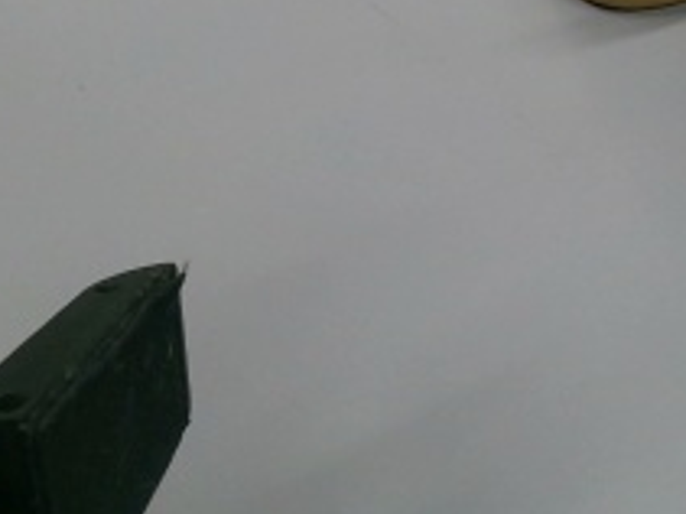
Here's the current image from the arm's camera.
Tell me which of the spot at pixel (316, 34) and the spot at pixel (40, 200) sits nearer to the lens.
The spot at pixel (40, 200) is the nearer one.

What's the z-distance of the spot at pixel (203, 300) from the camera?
It's roughly 20.9 cm from the lens.

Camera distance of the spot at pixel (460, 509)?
The camera is 16.8 cm from the spot at pixel (460, 509).

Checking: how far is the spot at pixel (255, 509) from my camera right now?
It's about 16.8 cm away.

